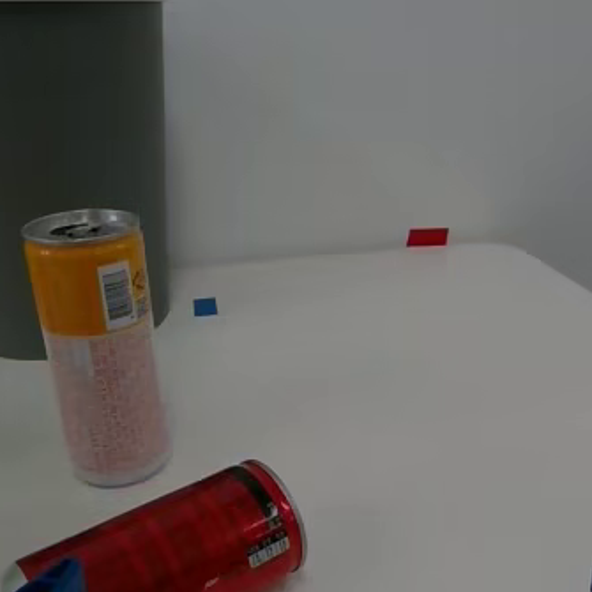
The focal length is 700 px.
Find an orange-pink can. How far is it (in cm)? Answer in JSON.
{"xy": [96, 347], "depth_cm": 32.0}
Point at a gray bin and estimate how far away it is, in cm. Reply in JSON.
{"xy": [43, 182], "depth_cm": 43.1}
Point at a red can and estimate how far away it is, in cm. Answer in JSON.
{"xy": [166, 578], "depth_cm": 24.6}
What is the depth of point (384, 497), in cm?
35.5
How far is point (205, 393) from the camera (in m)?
0.449
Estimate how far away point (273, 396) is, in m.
0.445
